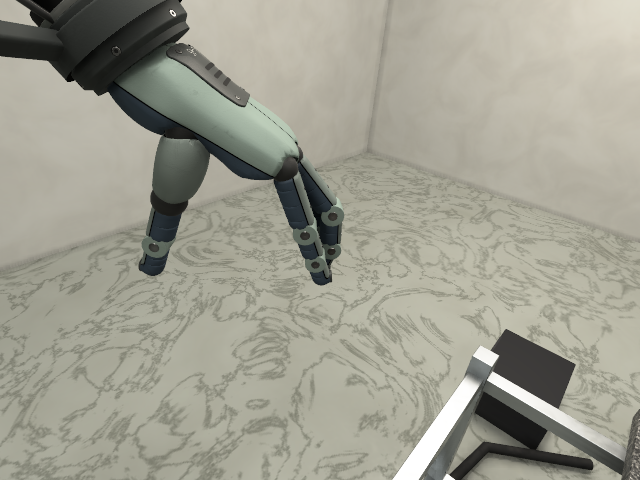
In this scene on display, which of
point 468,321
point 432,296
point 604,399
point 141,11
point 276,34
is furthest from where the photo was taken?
point 276,34

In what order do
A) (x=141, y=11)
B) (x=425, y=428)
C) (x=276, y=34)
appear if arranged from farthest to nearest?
1. (x=276, y=34)
2. (x=425, y=428)
3. (x=141, y=11)

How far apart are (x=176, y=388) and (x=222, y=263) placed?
2.825 feet

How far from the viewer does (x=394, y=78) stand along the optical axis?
377.7 cm

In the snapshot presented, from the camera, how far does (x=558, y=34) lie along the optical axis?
2.841 m

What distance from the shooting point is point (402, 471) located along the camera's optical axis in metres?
0.672

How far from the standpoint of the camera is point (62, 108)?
6.467ft

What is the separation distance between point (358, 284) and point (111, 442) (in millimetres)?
1342

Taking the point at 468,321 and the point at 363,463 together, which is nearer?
the point at 363,463

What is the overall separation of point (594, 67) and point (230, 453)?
327.6 centimetres

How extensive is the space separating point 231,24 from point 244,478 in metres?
2.463

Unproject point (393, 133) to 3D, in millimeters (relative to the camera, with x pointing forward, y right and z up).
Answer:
(3984, 740, 1072)

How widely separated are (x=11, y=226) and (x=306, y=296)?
1538mm

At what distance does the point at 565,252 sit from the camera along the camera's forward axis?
2727mm

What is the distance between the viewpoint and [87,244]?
7.625ft

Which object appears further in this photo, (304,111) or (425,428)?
(304,111)

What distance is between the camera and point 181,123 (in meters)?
0.177

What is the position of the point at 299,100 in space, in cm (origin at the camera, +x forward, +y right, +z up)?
(320.2, -16.6, 112.9)

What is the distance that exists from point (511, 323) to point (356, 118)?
2549 mm

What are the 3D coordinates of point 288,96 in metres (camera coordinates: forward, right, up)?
(3.094, -0.246, 1.122)

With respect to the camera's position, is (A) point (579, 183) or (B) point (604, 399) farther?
(A) point (579, 183)

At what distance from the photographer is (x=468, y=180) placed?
364.1 centimetres

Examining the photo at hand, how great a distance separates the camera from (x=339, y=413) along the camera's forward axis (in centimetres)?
150.1
